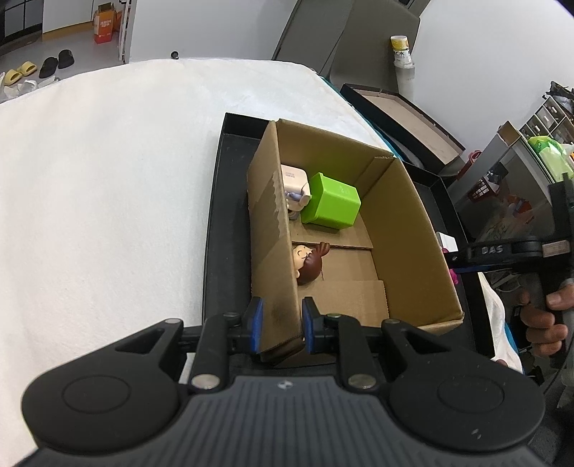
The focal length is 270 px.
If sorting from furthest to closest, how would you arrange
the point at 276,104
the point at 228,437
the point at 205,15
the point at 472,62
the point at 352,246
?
1. the point at 205,15
2. the point at 472,62
3. the point at 276,104
4. the point at 352,246
5. the point at 228,437

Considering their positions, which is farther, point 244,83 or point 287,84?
point 287,84

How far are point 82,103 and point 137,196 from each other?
248mm

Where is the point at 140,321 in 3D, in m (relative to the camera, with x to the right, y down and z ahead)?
(-0.121, 0.069, 0.196)

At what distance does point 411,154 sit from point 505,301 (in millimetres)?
635

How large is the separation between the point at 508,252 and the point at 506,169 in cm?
72.8

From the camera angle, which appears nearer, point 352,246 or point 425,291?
point 425,291

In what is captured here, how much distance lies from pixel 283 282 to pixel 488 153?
1.850 ft

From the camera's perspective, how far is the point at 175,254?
24.0cm

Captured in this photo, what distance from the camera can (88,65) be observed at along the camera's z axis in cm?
102.4

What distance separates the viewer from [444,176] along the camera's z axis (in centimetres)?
68.6

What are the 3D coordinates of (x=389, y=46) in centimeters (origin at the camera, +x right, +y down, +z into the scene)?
(38.1, -69.8, 72.5)

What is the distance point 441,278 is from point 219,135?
332 millimetres

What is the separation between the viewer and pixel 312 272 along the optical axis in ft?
0.784

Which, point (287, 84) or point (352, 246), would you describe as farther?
point (287, 84)

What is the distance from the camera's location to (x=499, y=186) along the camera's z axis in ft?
2.112

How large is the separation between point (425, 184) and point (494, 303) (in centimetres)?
27.1

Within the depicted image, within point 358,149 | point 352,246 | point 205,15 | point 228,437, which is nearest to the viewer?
point 228,437

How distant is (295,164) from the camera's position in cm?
28.3

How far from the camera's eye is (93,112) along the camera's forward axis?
0.980 ft

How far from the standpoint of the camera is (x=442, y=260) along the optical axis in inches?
8.70

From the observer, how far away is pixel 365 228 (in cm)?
32.9

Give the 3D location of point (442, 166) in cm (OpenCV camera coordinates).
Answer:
(37.9, -17.6, 54.4)
